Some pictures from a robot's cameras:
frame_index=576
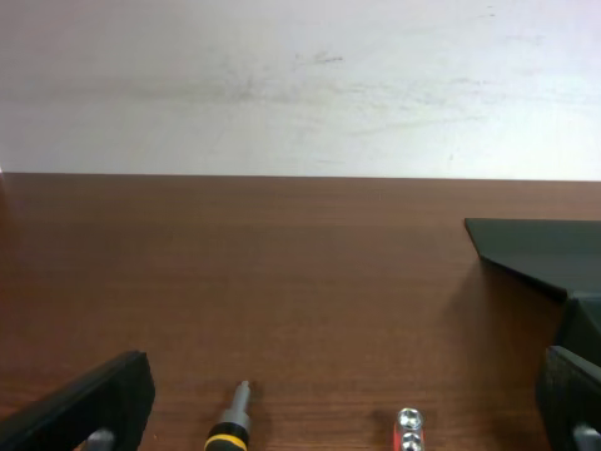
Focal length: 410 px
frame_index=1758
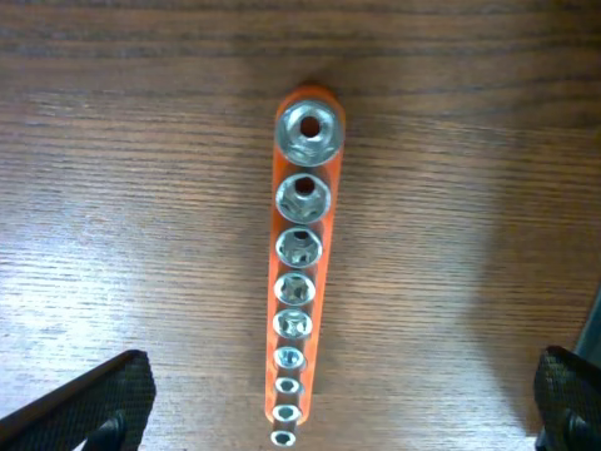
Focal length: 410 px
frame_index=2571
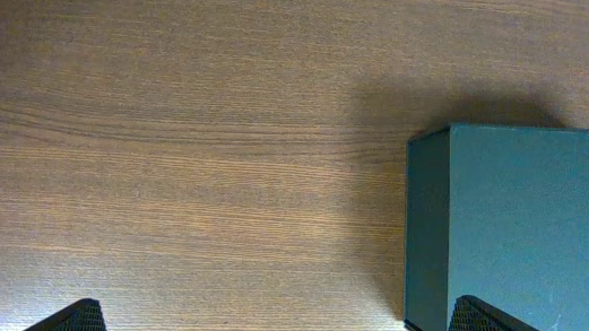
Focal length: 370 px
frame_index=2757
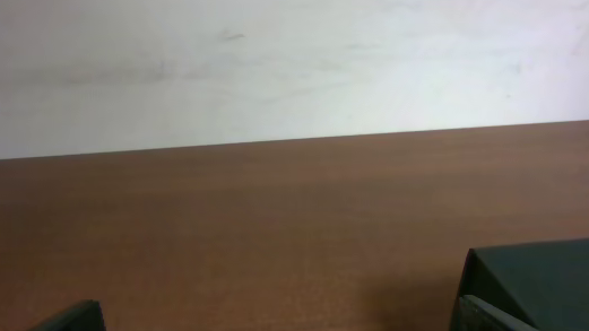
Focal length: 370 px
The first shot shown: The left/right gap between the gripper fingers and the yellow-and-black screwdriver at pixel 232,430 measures 68 mm left.
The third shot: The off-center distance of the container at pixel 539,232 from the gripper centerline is 206 mm right.
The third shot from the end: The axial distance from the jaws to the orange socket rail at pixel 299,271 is 25 mm.
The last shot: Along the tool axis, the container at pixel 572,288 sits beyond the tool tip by 94 mm.
